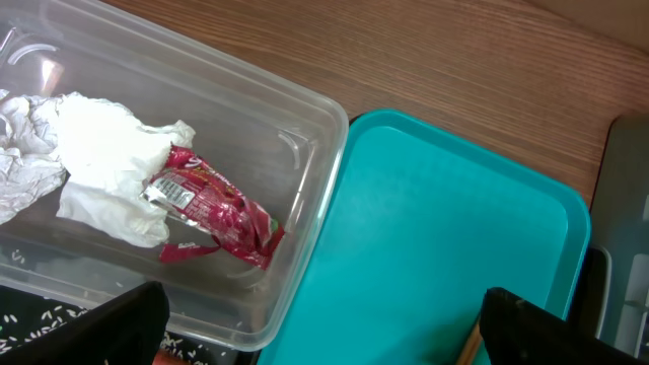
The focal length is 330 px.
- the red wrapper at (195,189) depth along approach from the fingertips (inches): 6.0
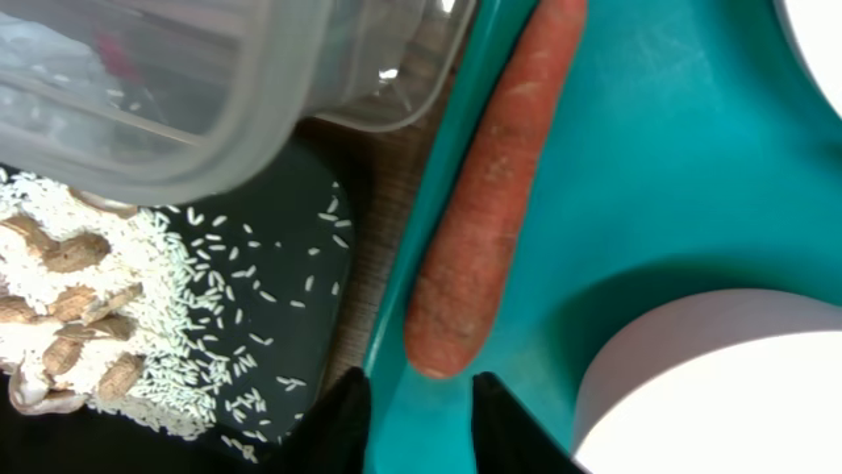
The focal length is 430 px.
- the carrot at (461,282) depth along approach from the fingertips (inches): 1.6
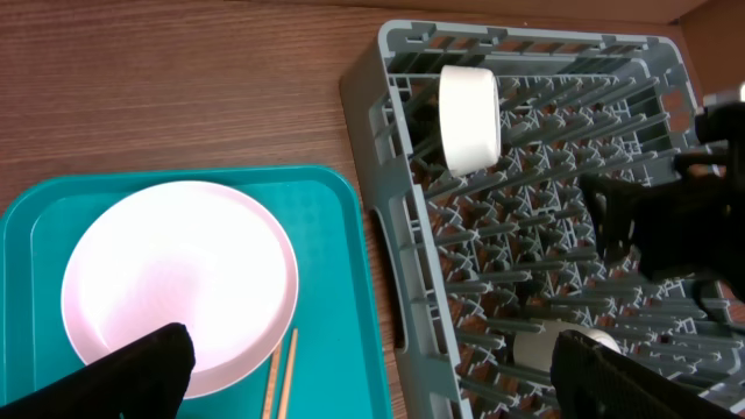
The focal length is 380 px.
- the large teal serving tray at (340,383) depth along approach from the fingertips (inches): 7.5
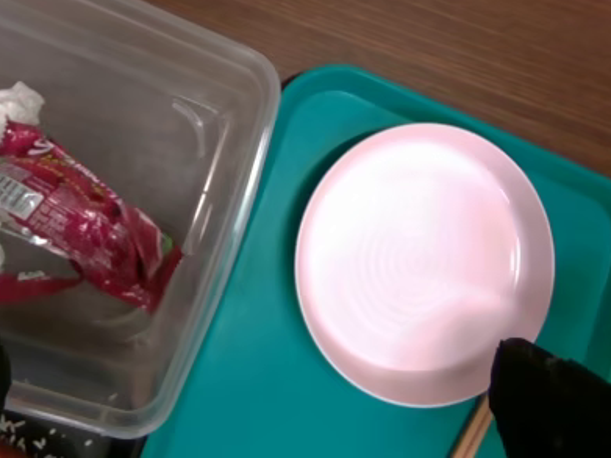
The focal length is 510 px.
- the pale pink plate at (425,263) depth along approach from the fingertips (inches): 8.7
